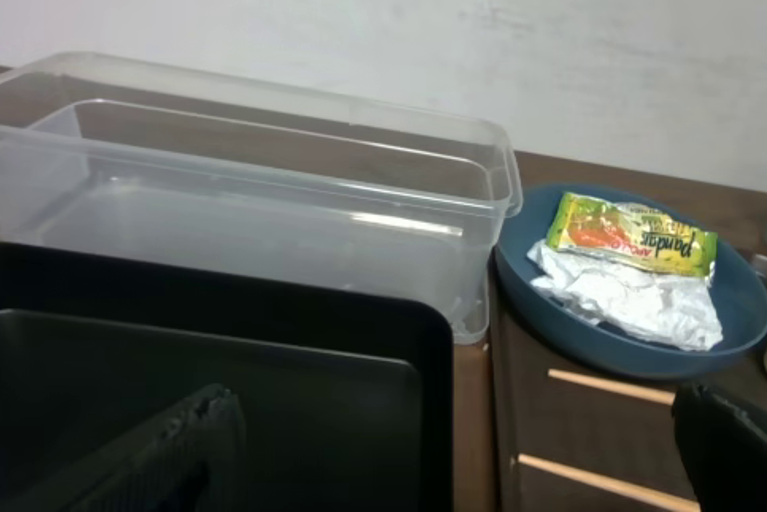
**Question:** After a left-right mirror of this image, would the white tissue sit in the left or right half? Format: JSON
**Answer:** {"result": "left"}

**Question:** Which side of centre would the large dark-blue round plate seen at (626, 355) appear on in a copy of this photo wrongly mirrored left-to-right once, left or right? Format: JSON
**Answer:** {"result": "left"}

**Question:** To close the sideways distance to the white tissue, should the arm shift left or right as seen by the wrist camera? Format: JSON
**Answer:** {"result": "right"}

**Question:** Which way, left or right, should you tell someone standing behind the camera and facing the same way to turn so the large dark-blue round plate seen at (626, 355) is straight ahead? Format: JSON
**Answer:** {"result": "right"}

